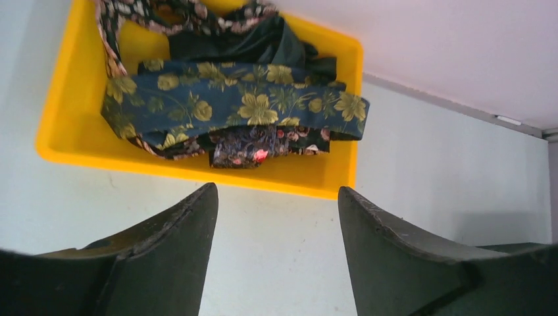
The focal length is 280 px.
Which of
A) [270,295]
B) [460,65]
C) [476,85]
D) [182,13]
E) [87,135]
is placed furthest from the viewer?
[476,85]

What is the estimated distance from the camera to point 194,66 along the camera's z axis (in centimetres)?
35.4

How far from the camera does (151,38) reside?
38.1 centimetres

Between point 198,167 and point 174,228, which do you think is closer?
point 174,228

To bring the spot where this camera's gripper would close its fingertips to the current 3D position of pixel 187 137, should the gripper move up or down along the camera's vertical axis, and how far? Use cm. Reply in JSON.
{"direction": "up", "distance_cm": 4.3}

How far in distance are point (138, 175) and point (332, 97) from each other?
269 millimetres

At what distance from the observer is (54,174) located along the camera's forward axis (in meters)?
0.33

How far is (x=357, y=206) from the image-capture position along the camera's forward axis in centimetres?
11.2

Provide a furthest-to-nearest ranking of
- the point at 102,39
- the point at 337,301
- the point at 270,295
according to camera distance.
the point at 337,301 > the point at 270,295 > the point at 102,39

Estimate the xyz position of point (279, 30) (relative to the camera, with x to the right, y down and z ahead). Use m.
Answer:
(-0.002, -0.169, 0.372)

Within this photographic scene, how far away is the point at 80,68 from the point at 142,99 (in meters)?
0.07

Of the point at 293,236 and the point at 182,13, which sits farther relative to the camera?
the point at 293,236

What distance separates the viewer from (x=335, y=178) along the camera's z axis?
426 millimetres

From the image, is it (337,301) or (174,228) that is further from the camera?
(337,301)

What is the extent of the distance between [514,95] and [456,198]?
0.24 meters

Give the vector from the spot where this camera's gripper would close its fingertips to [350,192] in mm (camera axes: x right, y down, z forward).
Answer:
(34, -2, -20)

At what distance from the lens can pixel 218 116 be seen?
1.129 feet

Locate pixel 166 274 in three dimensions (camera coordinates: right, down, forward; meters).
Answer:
(-0.033, 0.034, 0.082)

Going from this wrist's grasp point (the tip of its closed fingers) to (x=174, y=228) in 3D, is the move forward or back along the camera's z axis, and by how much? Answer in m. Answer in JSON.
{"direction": "back", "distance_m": 0.061}

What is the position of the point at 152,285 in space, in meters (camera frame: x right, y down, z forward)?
(-0.033, 0.033, 0.073)

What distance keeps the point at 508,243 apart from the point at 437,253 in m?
0.72

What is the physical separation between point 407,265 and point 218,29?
1.225 ft

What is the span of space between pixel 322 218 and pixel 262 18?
299 mm

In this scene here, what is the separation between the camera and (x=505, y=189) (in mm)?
613

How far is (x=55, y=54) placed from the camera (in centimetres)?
34.3

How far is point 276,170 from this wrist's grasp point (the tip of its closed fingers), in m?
0.28

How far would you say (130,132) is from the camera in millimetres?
320
